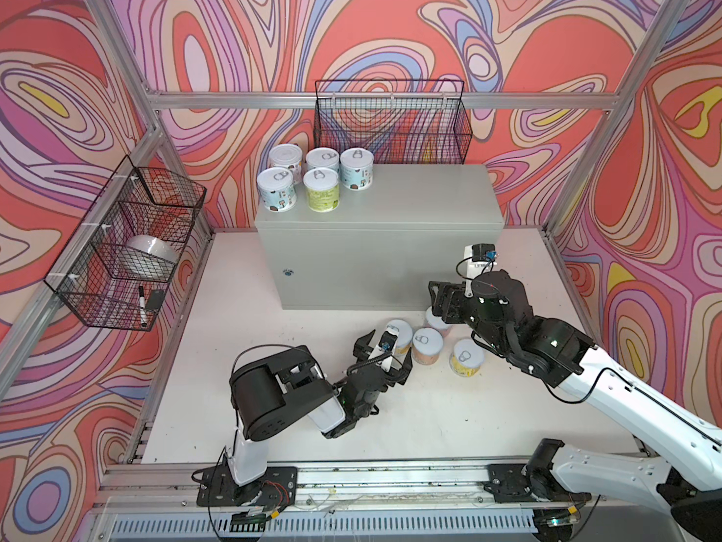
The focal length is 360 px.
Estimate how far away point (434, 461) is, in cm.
78.7
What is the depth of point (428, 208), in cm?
79.0
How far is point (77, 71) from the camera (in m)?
0.710
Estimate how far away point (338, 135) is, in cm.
102.5
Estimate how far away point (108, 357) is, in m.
0.790
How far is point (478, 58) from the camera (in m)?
0.879
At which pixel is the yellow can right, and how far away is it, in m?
(466, 358), 0.879 m
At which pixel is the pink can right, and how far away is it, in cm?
(432, 320), 95.0 cm
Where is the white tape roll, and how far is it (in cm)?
(145, 255), 70.7 cm
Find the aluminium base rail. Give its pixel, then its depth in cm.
(197, 500), 72.6 cm
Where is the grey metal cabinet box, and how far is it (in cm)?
(421, 213), 78.5 cm
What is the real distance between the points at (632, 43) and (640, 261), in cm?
51.6
